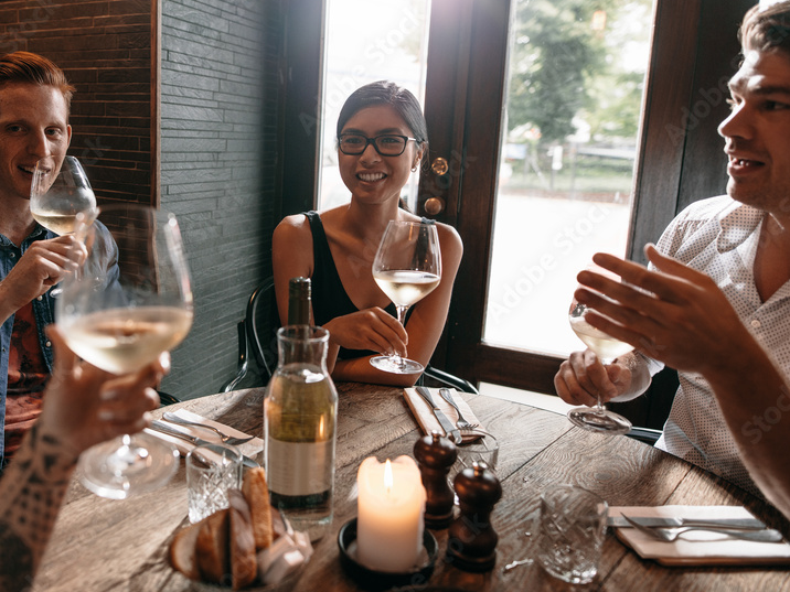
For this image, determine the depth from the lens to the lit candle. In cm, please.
66.1

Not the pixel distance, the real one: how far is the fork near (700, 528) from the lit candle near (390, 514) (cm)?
36.0

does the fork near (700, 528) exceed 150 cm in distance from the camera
nope

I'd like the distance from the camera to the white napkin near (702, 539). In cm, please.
74.8

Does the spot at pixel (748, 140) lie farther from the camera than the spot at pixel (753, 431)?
yep

